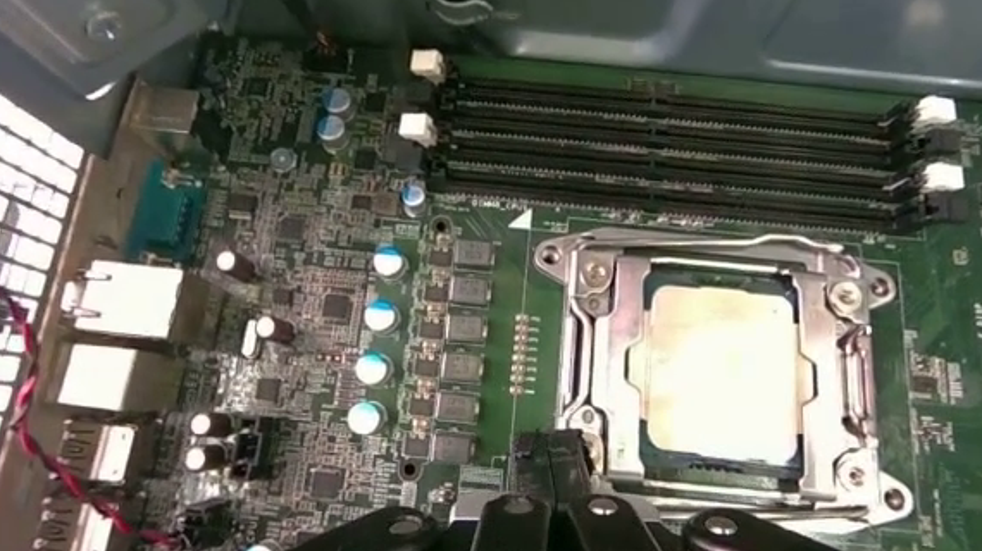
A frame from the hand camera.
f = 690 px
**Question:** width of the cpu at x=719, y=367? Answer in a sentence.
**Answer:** Measured across, the cpu at x=719, y=367 comes to 0.04 meters.

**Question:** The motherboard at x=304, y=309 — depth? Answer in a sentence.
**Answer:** In camera coordinates, the motherboard at x=304, y=309 has a depth of 0.19 meters.

